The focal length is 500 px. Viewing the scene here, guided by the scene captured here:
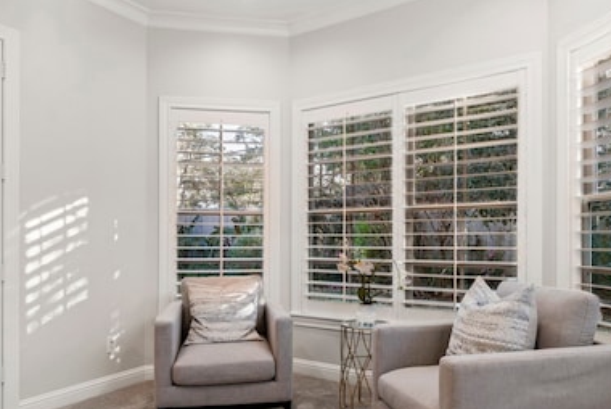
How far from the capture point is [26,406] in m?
3.00

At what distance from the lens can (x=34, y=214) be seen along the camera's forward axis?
3127 millimetres

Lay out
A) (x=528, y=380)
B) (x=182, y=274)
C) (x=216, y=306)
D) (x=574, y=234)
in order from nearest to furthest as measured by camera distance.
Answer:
1. (x=528, y=380)
2. (x=574, y=234)
3. (x=216, y=306)
4. (x=182, y=274)

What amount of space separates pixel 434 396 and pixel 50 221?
258 cm

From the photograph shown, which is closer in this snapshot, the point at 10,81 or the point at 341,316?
the point at 10,81

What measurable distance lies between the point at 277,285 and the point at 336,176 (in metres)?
1.02

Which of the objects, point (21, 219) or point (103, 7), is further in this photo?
point (103, 7)

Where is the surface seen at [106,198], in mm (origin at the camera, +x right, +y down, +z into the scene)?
(-1442, -34, 3608)

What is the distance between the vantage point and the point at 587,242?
8.95 feet

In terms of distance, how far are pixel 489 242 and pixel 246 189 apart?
1.90 m

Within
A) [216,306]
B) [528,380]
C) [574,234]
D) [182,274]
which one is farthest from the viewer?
[182,274]

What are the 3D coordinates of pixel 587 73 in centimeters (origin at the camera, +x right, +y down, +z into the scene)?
(153, -70, 278)

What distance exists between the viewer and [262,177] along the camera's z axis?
13.4ft

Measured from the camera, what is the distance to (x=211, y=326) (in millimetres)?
3222

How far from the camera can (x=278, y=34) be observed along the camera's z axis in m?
4.19

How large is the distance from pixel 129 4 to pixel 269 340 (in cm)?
268

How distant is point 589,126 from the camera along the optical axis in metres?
2.72

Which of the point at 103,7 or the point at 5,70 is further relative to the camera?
the point at 103,7

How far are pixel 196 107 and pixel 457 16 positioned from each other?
2020mm

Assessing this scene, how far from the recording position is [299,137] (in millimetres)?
4091

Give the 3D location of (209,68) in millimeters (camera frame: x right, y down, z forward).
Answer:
(-771, -1079, 4069)

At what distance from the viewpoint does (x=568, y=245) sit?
111 inches

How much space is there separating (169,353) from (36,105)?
5.86 feet
